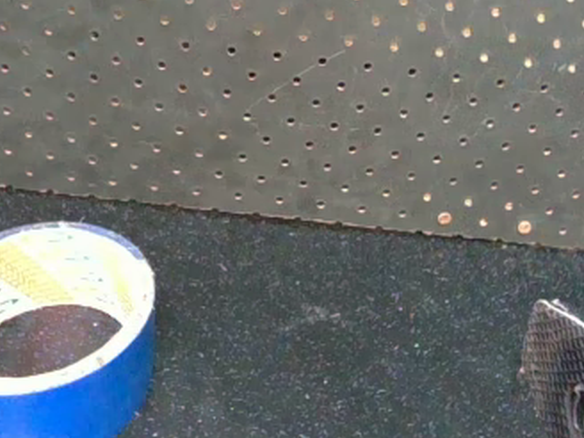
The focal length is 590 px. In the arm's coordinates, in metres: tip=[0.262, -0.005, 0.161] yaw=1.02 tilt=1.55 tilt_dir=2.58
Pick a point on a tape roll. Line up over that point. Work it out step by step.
Tape roll: pixel (38, 324)
Going straight down, the gripper lands: below the image
Error right in the image ≈ -0.089 m
Error up in the image ≈ 0.122 m
Image right, in the arm's axes = (cos(yaw), sin(yaw)) = (cos(1.02), sin(1.02)) = (0.523, 0.852)
Image up, in the arm's axes = (-sin(yaw), cos(yaw)) = (-0.852, 0.523)
Move = error right × image right + error up × image up = -0.089 × (0.523, 0.852) + 0.122 × (-0.852, 0.523) = (-0.150, -0.012) m
Target = tip + move = (0.262, -0.005) + (-0.150, -0.012) = (0.112, -0.017) m
Length of the move = √((-0.150)² + (-0.012)²) = 0.150 m
Lined up already (within 0.02 m)? 0.150 ≥ 0.02, so no
